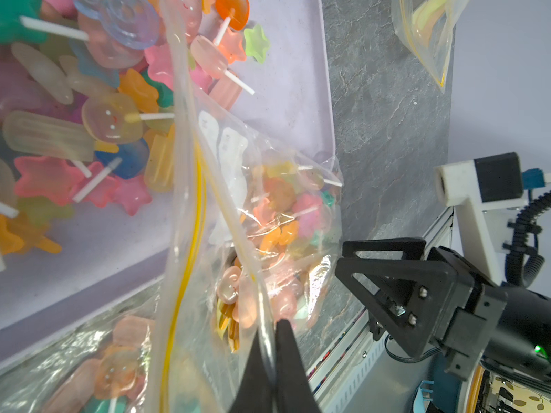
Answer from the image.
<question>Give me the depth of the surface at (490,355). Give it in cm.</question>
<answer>17.2 centimeters</answer>
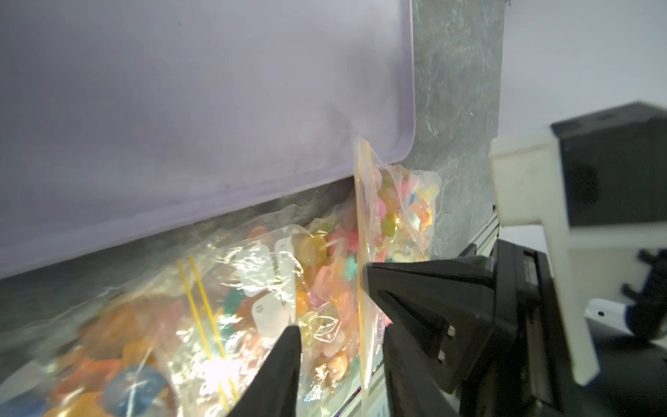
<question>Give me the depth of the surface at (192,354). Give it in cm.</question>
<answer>11.6 centimeters</answer>
